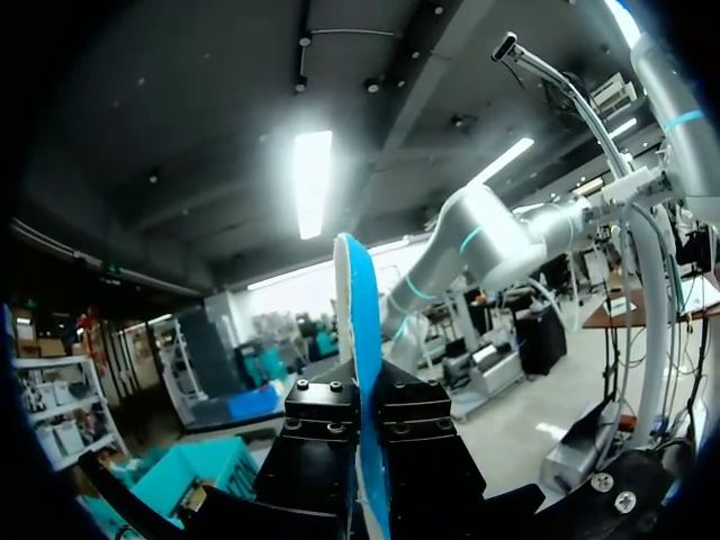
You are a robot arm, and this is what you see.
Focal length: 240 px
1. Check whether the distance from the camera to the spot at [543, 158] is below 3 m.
no
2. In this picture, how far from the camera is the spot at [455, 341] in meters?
2.27 m
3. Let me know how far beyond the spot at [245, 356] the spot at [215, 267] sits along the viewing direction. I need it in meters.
3.28 m
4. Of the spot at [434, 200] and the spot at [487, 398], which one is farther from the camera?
the spot at [434, 200]
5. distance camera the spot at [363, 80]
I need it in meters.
1.77 m
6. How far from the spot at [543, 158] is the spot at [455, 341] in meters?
4.97 m
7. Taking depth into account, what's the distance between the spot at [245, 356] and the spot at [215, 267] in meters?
4.36 m
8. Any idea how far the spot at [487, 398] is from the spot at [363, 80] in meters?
3.14 m
